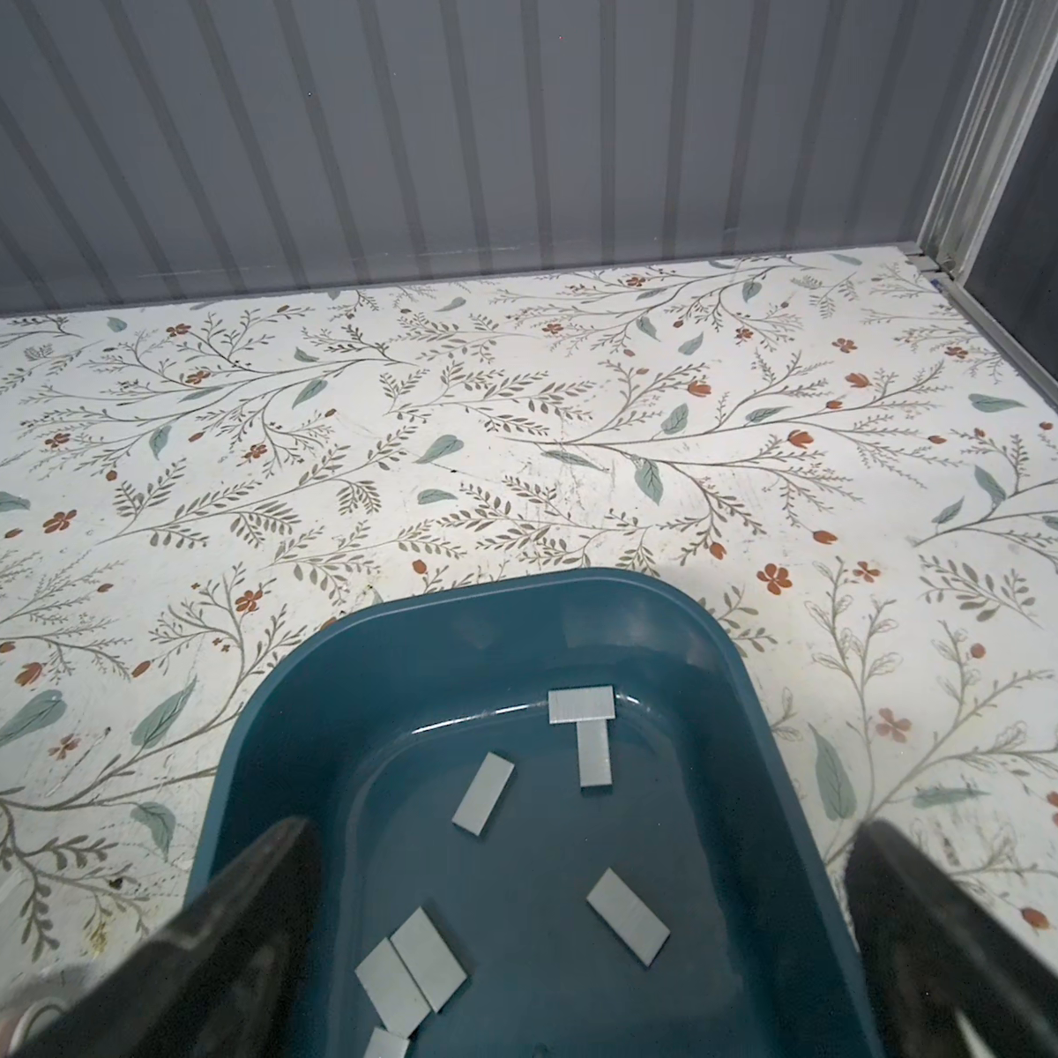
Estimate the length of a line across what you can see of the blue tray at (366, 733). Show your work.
Real size ≈ 16.5 cm
Opposite edges: (208, 813), (801, 813)
Apparent size = 801 - 208 = 593 px
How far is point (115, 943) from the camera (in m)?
0.20
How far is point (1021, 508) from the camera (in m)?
0.32
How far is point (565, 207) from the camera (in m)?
0.52
